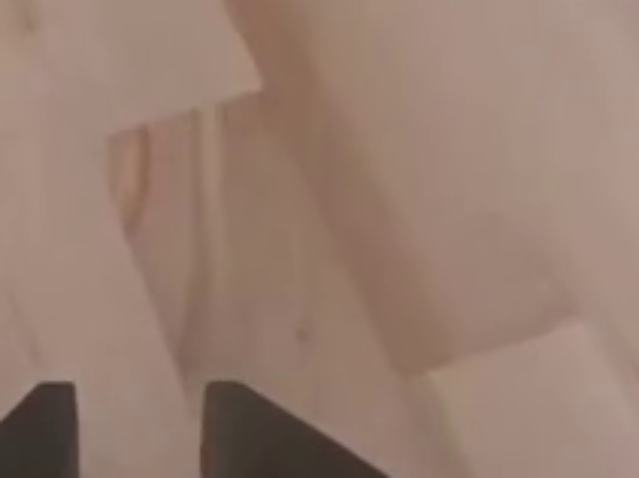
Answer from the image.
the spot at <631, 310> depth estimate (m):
0.251
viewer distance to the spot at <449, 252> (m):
0.246
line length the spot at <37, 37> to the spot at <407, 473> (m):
0.137
